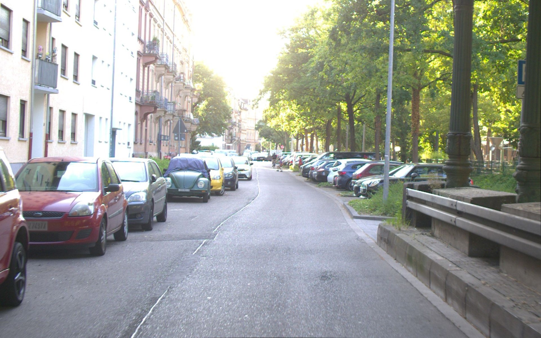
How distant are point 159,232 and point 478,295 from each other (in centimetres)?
1143

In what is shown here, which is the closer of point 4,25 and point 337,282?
point 337,282

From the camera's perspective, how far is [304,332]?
330 inches

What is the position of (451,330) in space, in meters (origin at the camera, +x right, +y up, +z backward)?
(1.62, -1.45, -8.56)

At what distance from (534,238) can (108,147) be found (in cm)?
4416

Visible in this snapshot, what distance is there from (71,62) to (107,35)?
349 inches

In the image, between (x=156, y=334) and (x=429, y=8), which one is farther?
(x=429, y=8)

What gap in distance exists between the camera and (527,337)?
6937 millimetres

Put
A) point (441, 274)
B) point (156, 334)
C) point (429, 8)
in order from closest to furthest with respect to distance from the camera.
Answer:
point (156, 334) → point (441, 274) → point (429, 8)

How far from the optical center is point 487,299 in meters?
8.38

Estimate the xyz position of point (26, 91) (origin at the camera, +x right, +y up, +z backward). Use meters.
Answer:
(-8.05, 2.46, -32.06)

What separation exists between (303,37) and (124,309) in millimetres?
52958

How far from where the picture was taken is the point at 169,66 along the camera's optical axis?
79580mm

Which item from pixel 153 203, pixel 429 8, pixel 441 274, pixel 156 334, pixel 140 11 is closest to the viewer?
pixel 156 334

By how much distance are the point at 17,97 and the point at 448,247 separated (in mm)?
21205

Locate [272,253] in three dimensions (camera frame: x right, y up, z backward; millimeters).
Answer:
(60, -1388, -15305)

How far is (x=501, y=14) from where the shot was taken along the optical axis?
31359mm

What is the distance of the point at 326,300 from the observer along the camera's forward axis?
33.7ft

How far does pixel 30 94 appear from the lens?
32608 millimetres

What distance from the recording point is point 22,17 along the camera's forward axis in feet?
102

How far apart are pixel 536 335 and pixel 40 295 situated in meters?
5.75

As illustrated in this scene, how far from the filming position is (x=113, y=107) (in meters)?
52.4

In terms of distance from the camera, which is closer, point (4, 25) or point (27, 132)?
point (4, 25)
